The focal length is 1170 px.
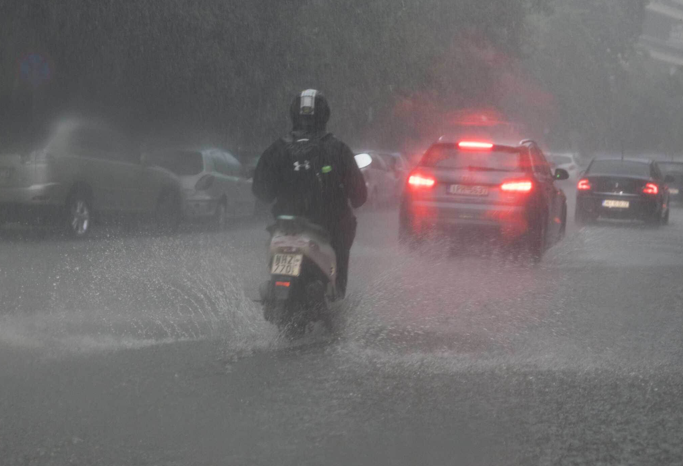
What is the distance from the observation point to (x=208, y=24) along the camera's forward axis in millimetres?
21404

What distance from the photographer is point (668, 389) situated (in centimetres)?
676

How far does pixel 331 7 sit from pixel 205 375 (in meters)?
20.4

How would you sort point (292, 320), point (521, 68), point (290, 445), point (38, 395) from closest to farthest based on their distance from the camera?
point (290, 445) → point (38, 395) → point (292, 320) → point (521, 68)

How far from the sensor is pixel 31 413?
5.80 metres

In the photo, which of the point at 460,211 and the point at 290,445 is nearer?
the point at 290,445

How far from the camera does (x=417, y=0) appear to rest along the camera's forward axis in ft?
116

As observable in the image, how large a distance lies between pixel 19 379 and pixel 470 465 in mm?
2913

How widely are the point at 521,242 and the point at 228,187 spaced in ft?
25.8

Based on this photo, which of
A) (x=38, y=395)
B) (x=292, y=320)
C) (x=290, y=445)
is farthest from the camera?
(x=292, y=320)

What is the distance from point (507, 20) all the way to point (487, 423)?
38.8m

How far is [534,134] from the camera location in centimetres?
7246

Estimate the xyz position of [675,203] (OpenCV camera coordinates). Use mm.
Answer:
(10419, -917, 36615)

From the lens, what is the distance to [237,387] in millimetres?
6477

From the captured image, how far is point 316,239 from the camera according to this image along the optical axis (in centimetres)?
792

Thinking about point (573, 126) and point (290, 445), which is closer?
point (290, 445)

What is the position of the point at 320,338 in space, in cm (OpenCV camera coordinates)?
(-15, 73, 815)

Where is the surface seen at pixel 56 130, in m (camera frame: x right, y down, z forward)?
(-4.30, -1.55, 17.54)

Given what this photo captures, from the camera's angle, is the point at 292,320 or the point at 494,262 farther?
the point at 494,262

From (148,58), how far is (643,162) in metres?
10.9

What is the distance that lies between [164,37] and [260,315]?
13.4 meters

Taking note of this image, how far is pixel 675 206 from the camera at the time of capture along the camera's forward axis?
36.1 m

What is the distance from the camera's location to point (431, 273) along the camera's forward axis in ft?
42.3
